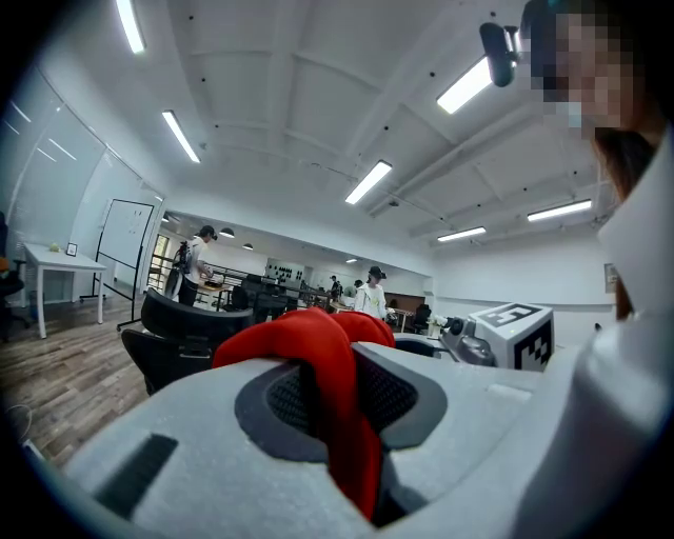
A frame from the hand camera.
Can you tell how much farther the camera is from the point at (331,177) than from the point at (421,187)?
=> Around 76 cm deeper.
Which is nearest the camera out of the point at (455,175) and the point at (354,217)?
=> the point at (455,175)
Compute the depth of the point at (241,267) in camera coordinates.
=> Looks like 567 cm.
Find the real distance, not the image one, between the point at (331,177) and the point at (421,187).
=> I get 212 cm.
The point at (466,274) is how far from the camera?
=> Approximately 430 cm.
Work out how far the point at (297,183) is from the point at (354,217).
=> It's about 185 cm.
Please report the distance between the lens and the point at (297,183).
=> It's 398 cm away.
